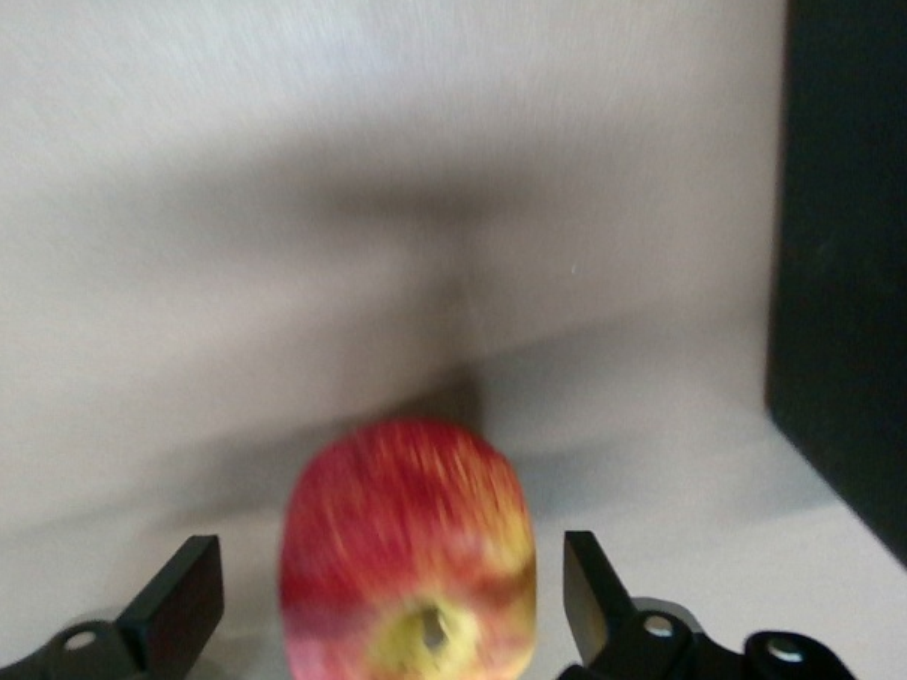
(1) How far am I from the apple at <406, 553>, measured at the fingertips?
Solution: ~0.037 m
